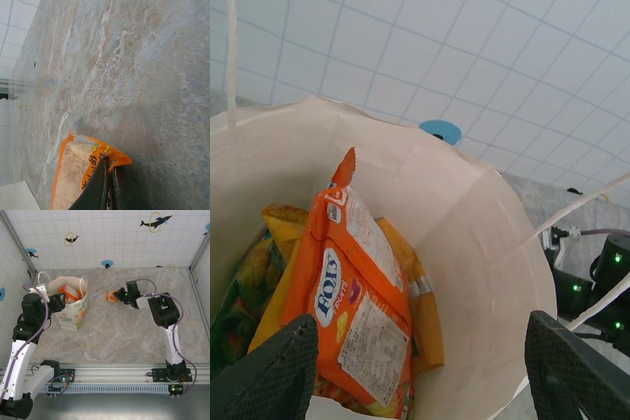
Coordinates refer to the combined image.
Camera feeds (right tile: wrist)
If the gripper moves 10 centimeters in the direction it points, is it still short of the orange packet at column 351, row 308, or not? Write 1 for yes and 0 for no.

0

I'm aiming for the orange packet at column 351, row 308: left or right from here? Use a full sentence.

Relative to my fingers, the orange packet at column 351, row 308 is on my left.

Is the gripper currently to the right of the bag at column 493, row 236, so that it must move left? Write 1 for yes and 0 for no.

0

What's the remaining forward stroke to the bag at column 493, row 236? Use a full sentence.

Projected onto the approach axis, the distance from the fingertips to the bag at column 493, row 236 comes to 13.8 centimeters.

